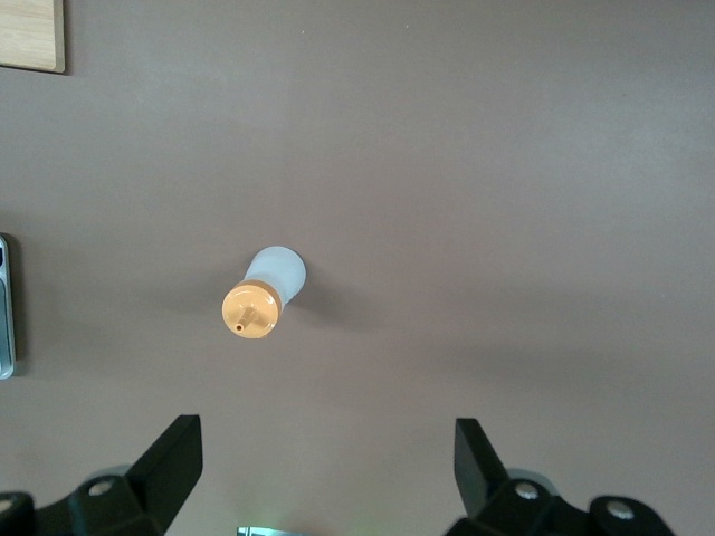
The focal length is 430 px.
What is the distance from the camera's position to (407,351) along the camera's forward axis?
1.891 feet

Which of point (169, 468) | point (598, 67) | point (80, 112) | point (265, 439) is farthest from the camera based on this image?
point (265, 439)

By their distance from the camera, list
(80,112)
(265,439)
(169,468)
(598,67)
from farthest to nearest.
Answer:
(265,439) → (80,112) → (598,67) → (169,468)

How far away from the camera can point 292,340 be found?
0.579m

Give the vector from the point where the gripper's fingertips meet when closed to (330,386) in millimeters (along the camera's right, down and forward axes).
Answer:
(-31, 101, 429)

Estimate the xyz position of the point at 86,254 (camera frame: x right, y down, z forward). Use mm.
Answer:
(-359, -21, 562)

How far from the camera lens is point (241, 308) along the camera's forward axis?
40.2 centimetres

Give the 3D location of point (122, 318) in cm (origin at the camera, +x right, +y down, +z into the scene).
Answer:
(-32.2, 6.6, 58.1)

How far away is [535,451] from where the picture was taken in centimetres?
60.4

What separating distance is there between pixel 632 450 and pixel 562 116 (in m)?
0.466

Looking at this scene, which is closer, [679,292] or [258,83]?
[258,83]

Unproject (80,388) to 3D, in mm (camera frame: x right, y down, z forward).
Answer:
(-396, 168, 607)

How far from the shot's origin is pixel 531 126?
19.92 inches

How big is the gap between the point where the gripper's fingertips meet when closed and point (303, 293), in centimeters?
40.5

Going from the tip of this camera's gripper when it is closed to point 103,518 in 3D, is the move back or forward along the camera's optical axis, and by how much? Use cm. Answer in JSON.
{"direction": "back", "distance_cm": 7.1}

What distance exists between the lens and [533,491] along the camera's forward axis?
102 millimetres

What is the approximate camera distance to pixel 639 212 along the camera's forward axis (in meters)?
0.524

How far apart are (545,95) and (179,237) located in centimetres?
47.8

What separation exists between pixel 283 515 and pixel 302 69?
0.621 m

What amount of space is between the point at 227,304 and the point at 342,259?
7.26 inches

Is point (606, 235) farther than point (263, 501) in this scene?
No

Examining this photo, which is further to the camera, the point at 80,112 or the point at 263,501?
the point at 263,501

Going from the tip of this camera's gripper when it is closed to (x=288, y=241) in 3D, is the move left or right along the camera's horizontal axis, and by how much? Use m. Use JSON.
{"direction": "left", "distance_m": 0.080}

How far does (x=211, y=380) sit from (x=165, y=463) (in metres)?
0.510

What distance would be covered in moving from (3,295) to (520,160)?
673 millimetres

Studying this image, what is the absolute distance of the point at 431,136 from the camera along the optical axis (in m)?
0.513

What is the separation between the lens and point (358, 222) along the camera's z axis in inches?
21.23
